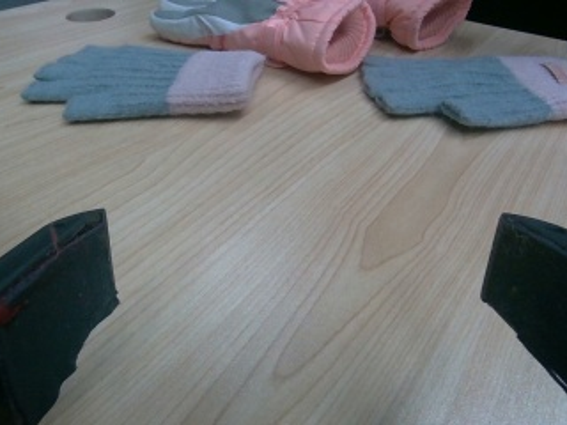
- the pink cuff at <215, 84> vs the point at <119, 192> closest: point at <119, 192>
- the point at <13, 71> vs the point at <394, 323> nearer camera: point at <394, 323>
- viewer distance to the point at <528, 314> (inches): 3
- the point at <54, 236> depth from viewpoint (inches): 3
